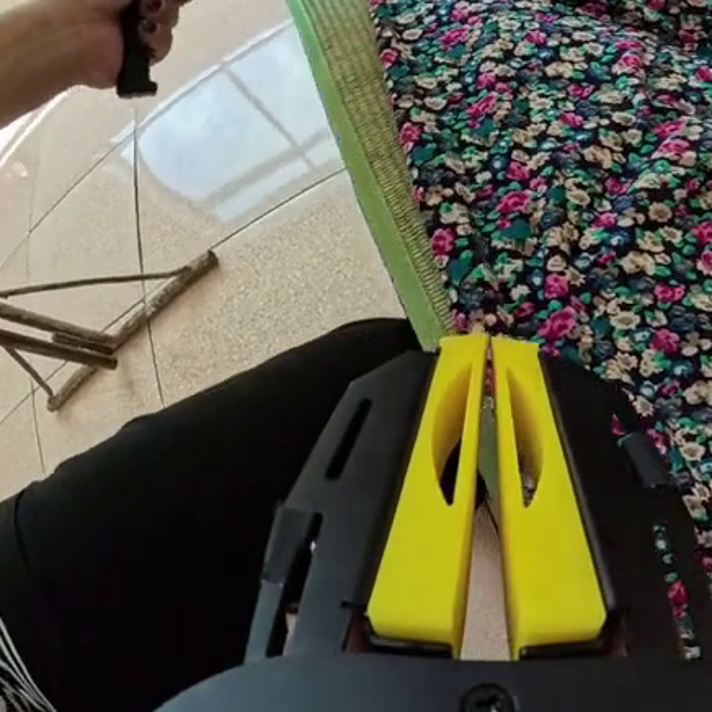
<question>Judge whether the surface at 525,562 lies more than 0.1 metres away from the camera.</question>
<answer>no</answer>
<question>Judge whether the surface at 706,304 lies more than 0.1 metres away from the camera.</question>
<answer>yes</answer>
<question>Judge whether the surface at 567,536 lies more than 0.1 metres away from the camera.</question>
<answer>no</answer>
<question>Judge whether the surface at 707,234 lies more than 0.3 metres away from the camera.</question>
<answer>no</answer>
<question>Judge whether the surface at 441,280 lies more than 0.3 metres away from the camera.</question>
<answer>no</answer>
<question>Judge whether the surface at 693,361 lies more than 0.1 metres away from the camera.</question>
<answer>yes</answer>
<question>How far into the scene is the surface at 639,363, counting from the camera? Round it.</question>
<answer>0.18 metres</answer>
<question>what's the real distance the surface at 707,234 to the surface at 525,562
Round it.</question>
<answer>0.20 metres</answer>
